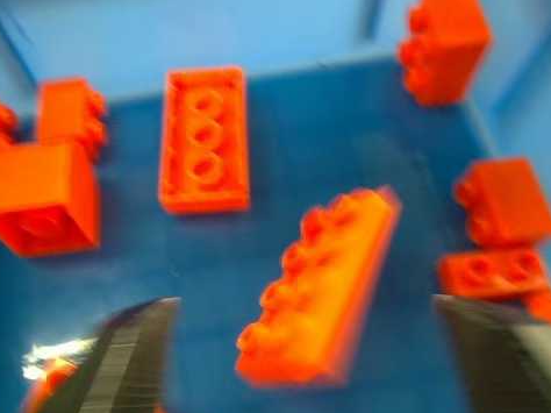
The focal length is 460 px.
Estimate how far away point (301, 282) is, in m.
0.139
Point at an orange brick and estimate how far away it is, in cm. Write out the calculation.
Pixel: (204, 177)
Edges: (163, 142), (246, 139)
Size in pixels = sqrt((246 - 163)^2 + (142 - 139)^2) = 83 px
Real size ≈ 3.3 cm
Distance = focal length * real size / size in pixels = 460 * 3.3 / 83 = 18.3 cm
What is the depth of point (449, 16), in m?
0.169
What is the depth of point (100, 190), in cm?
18.6
